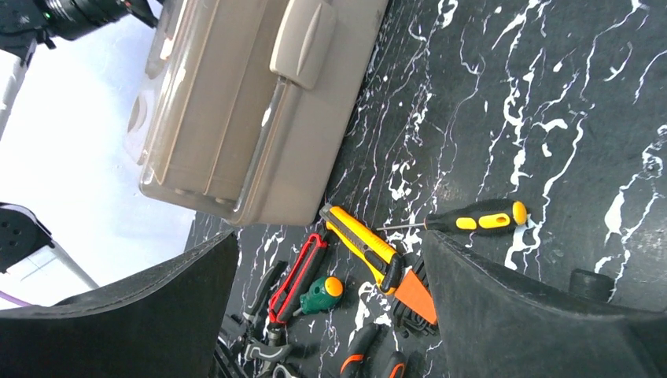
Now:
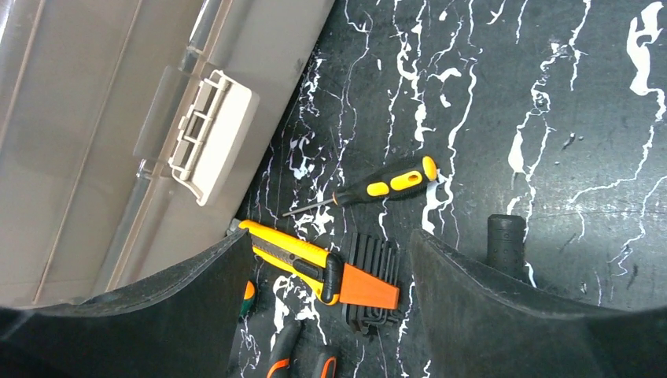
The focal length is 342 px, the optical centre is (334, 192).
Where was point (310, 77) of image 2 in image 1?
[418, 109]
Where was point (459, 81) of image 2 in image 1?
[564, 133]
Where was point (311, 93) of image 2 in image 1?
[417, 124]
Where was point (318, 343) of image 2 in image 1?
[391, 348]
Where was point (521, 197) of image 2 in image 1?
[613, 257]
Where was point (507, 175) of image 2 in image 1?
[601, 233]
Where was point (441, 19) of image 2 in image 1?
[555, 70]
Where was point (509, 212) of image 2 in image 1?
[597, 269]
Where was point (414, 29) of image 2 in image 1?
[525, 76]
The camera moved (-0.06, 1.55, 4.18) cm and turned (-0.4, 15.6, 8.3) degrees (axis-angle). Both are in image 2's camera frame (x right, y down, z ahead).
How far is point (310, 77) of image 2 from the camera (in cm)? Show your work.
Match in image 1: (418, 109)
Lens distortion: small
Corrected for the turn = (418, 109) rotated by (0.4, -15.6, -8.3) degrees = (311, 104)
Shift in y = 104 − 77 = 27 px
Pixels from centre = 104 − 192 = -88 px
Depth = (focal length × move down − pixels from centre × move ahead) ÷ shift = (342 × 1.55 − (-88) × 4.18) ÷ 27 = (530.1 − (-367.84)) ÷ 27 = 897.94 ÷ 27 = 33.3 cm
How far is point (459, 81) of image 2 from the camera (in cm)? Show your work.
Match in image 1: (564, 133)
Lens distortion: small
Corrected for the turn = (564, 133) rotated by (0.4, -15.6, -8.3) degrees = (438, 116)
Shift in y = 116 − 81 = 35 px
Pixels from centre = 116 − 192 = -76 px
Depth = (focal length × move down − pixels from centre × move ahead) ÷ shift = (342 × 1.55 − (-76) × 4.18) ÷ 35 = (530.1 − (-317.68)) ÷ 35 = 847.78 ÷ 35 = 24.2 cm
